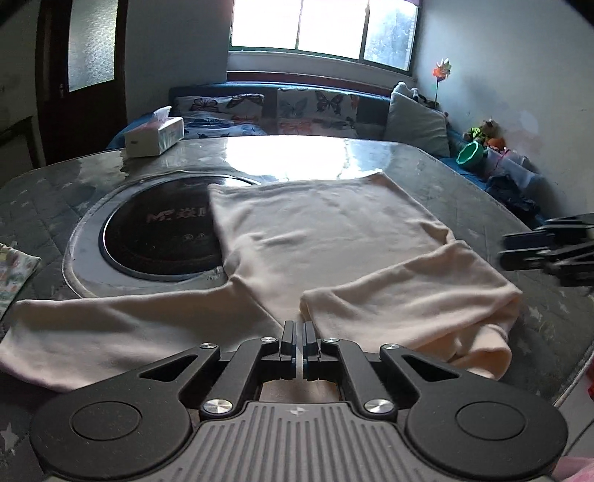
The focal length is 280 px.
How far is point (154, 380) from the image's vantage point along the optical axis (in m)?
0.074

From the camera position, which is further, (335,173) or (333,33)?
(333,33)

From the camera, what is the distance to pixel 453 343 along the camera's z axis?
183 mm

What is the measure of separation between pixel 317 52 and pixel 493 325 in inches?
118.68

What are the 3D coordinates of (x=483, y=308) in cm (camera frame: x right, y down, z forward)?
(16.8, 4.3, 20.9)

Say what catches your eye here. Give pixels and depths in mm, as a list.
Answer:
- quilt-patterned table (449, 191): 482 mm
- round black hob (160, 237): 281 mm
- blue sofa (270, 109): 1699 mm
- cream long-sleeved shirt (316, 237): 292 mm
- tissue box (154, 135): 439 mm

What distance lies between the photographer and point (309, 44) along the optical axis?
217.6 cm

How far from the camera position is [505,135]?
5.306 ft

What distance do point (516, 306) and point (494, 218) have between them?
0.282 metres

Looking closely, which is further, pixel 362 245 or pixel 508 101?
pixel 508 101

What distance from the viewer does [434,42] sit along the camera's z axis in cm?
200.4

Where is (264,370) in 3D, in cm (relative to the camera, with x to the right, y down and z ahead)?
(-1.3, 4.2, 9.9)

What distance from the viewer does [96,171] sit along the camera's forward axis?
1.348 feet

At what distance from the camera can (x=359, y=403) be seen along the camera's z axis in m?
0.063

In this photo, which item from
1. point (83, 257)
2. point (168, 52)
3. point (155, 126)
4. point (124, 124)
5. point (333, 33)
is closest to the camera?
point (83, 257)

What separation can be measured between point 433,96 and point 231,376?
3222mm

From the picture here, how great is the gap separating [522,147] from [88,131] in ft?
11.426

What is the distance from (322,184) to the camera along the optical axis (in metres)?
0.398
